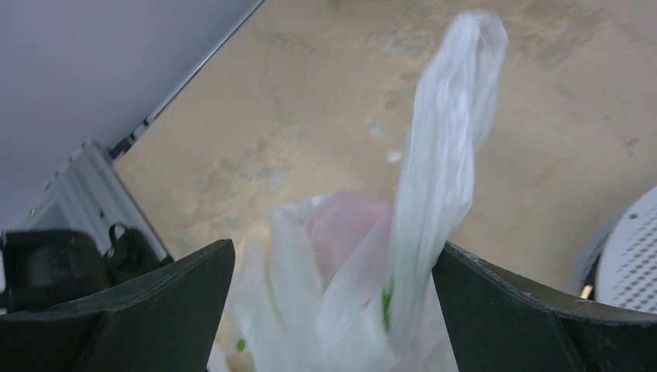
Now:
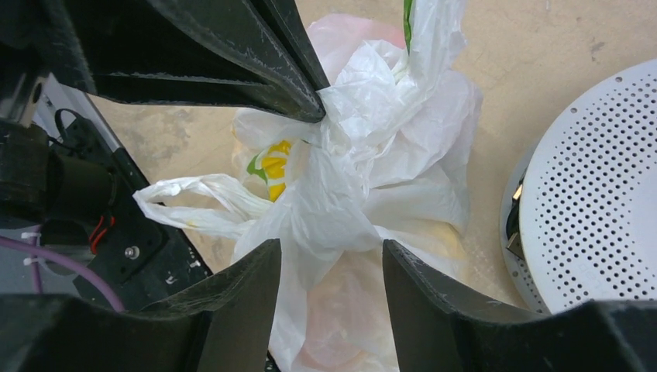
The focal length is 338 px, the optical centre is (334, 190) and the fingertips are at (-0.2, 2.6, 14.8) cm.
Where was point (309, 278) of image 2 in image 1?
out of view
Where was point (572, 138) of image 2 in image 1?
[639, 244]
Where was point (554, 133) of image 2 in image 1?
[617, 240]
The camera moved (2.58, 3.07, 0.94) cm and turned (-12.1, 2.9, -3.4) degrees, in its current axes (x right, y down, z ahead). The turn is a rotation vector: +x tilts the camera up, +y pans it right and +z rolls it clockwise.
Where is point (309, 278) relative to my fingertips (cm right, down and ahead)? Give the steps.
Match in image 1: out of view, so can't triangulate
Estimated depth: about 15.6 cm
Right of the camera = (x - centre x) * depth / focal length = (309 - 334) * 15.6 / 338 = -1.2 cm
Down from the camera = (y - centre y) * depth / focal length = (278 - 190) * 15.6 / 338 = 4.1 cm
Offset = (right, down, depth) - fingertips = (-1.2, 4.1, 15.6) - (-0.2, 2.6, 14.8) = (-1.0, 1.5, 0.8) cm
Between the fingers? maybe
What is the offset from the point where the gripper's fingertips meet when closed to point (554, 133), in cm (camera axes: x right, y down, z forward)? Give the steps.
Match in image 1: (617, 240)
Lens distortion: small
Without the rotation = (617, 240) rotated by (12.1, -2.9, 3.4) degrees = (584, 183)
Parallax in y = 183 - 133 = 50 px
Pixels from centre = 183 - 190 = -7 px
Depth = (focal length * move down - pixels from centre * move ahead) / parallax = (338 * 3.07 - (-7) * 0.94) / 50 = (1037.66 - (-6.58)) / 50 = 1044.24 / 50 = 20.9 cm
Right of the camera = (x - centre x) * depth / focal length = (554 - 334) * 20.9 / 338 = 13.6 cm
Down from the camera = (y - centre y) * depth / focal length = (133 - 190) * 20.9 / 338 = -3.5 cm
Offset = (right, down, depth) - fingertips = (13.6, -3.5, 20.9) - (-0.2, 2.6, 14.8) = (13.8, -6.1, 6.1) cm
Between the fingers? no
